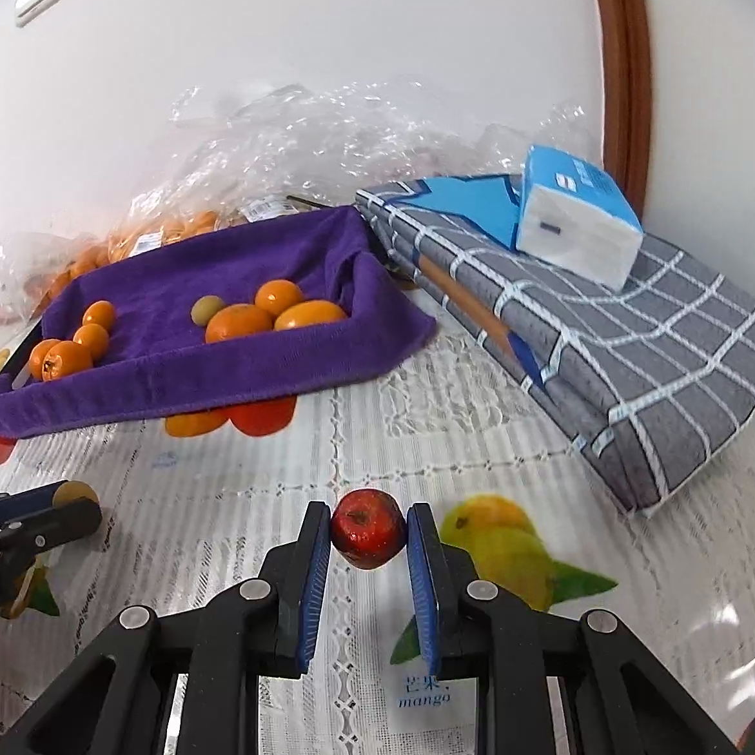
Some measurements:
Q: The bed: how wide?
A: I don't see the bed anywhere in the frame.
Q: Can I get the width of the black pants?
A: The camera can't see the black pants from here.
